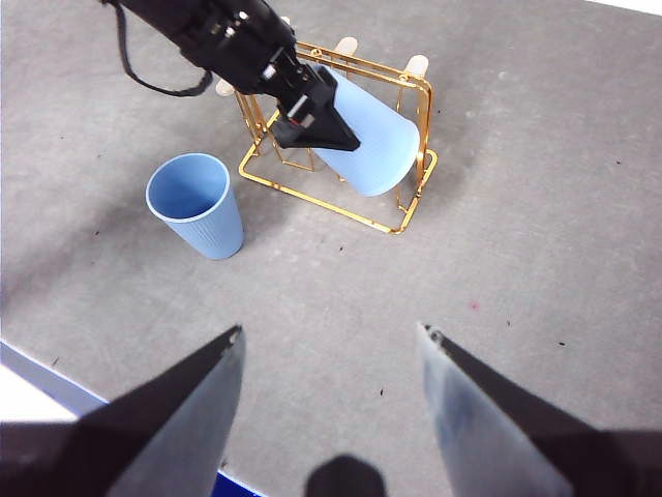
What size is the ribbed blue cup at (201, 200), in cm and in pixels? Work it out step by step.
Real span ≈ 11.0 cm
Opposite edges: (162, 166), (242, 235)
Span in the image = √((242 - 162)² + (235 - 166)²) = 106 px
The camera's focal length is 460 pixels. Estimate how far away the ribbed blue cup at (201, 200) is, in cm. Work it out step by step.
Depth = focal length · real span / span in the image = 460 · 11.0 / 106 = 47.7 cm
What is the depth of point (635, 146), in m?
0.568
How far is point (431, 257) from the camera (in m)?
0.523
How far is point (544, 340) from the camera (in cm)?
47.1
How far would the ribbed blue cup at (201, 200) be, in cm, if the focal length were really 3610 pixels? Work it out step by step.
Depth = focal length · real span / span in the image = 3610 · 11.0 / 106 = 374.6 cm
